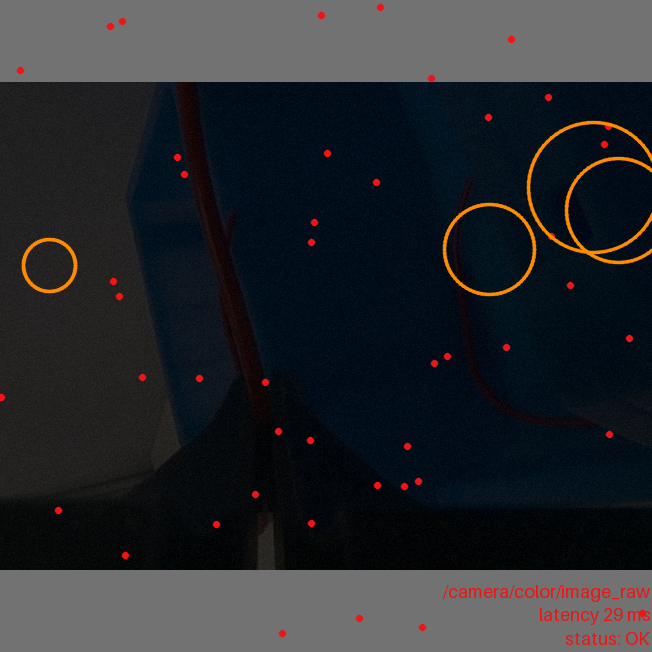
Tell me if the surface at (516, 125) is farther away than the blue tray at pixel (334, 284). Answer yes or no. no
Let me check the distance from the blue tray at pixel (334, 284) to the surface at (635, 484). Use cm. ~13.3 cm
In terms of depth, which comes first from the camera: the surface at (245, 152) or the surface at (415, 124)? The surface at (245, 152) is closer to the camera.
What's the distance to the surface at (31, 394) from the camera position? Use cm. Around 70.5 cm.
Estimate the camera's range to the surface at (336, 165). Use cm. I'd estimate 28.2 cm.
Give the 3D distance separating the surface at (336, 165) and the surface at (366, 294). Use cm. Close to 6.3 cm.
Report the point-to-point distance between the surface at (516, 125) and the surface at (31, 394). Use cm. That's roughly 71.2 cm.
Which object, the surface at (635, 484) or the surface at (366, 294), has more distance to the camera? the surface at (366, 294)
